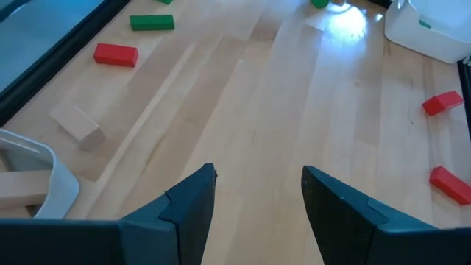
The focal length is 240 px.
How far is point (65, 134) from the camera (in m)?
0.322
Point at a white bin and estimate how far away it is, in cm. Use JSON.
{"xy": [416, 19], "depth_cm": 50.2}
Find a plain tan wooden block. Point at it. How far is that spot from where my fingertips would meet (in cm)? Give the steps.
Where the fingertips would meet: pixel (259, 177), depth ≈ 11.0 cm
Plain tan wooden block: pixel (77, 124), depth ≈ 30.2 cm
Forward = object depth − fingertip depth = 30.2 − 11.0 = 19.2 cm
Right of the fingertips ≈ -21.5 cm
Down from the fingertips ≈ -3.4 cm
Straight-line distance = √(forward² + right² + down²) = √(19.2² + (-21.5)² + (-3.4)²) = 29.0 cm
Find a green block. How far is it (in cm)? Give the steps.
Location: (151, 22)
Edge pixels: (130, 22), (174, 22)
Apparent span = 174 − 130 = 44 px
Real span ≈ 7.5 cm
Depth = focal length × real span / apparent span = 240 × 7.5 / 44 = 40.9 cm
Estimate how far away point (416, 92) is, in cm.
49.2
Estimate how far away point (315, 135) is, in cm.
39.5
